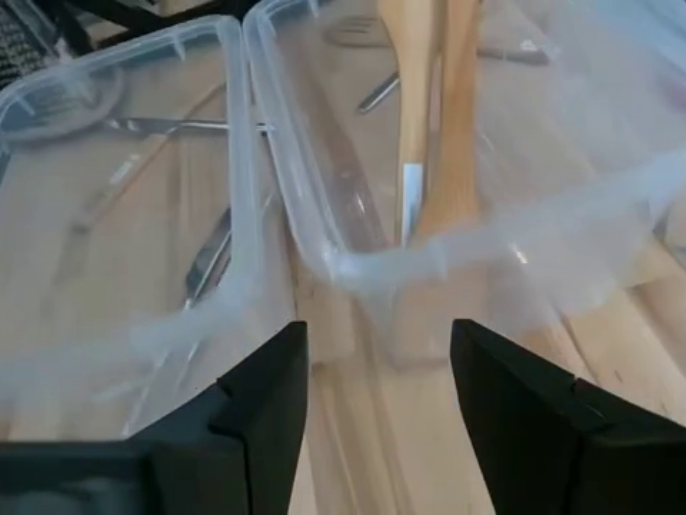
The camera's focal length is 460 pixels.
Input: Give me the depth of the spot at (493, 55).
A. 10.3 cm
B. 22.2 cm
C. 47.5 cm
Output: C. 47.5 cm
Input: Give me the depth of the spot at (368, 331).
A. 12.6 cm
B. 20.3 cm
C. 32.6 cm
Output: C. 32.6 cm
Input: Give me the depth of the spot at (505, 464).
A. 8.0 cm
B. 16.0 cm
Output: A. 8.0 cm
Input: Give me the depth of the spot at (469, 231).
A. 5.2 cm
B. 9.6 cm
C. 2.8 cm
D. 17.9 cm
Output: D. 17.9 cm
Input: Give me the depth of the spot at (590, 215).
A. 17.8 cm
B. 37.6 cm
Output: A. 17.8 cm
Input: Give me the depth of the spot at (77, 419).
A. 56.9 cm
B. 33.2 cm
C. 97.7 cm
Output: B. 33.2 cm
